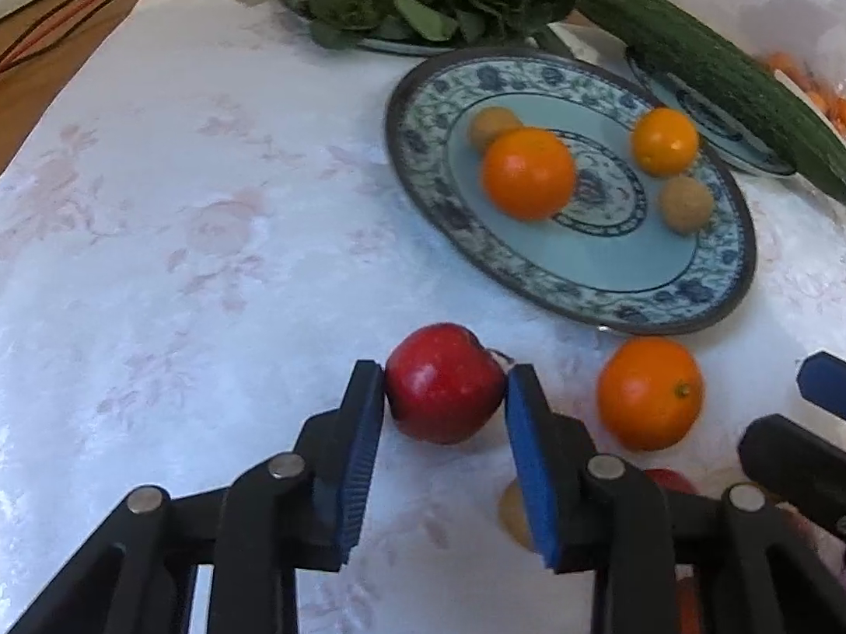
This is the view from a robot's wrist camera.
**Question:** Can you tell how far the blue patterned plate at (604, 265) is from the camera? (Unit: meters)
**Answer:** 0.176

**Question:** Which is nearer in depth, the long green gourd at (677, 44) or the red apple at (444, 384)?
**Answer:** red apple

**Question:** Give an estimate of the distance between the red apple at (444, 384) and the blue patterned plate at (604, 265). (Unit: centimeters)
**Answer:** 9.6

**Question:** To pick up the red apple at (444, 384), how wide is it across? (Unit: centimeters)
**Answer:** 2.9

